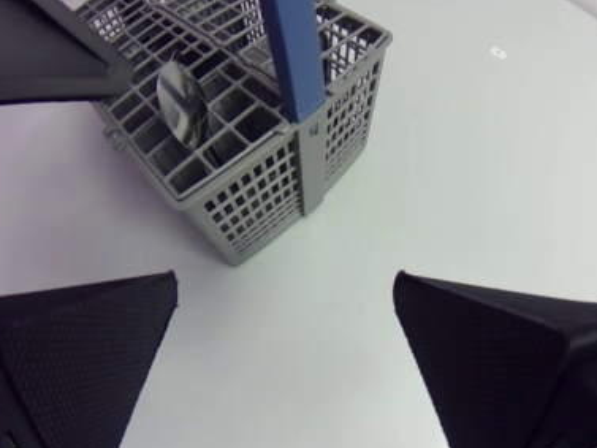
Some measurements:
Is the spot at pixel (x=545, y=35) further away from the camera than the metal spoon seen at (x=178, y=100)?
yep
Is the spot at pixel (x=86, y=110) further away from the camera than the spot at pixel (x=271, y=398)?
yep
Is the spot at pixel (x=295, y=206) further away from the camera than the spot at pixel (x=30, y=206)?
nope
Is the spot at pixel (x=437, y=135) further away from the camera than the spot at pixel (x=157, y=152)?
yep
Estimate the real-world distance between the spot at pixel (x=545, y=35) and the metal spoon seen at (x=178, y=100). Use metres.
about 0.465 meters
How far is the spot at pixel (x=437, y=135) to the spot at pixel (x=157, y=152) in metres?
about 0.233 meters
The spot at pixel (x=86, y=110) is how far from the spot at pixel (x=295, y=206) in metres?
about 0.265 meters
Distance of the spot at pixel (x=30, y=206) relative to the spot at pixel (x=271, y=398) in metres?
about 0.286 meters
